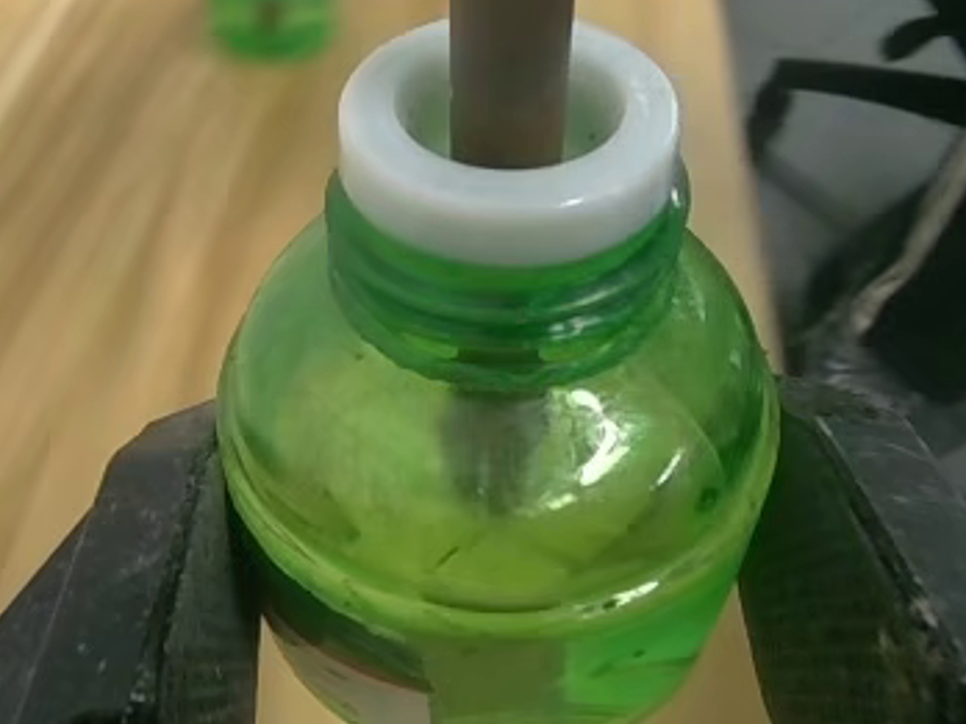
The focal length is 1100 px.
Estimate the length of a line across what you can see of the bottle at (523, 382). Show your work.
Actual size ≈ 3.9 cm
Edges: (227, 483), (742, 308)
Apparent size = √((742 - 227)² + (483 - 308)²) = 544 px
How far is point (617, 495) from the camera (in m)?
0.070
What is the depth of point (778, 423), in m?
0.081
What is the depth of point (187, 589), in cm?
6.9
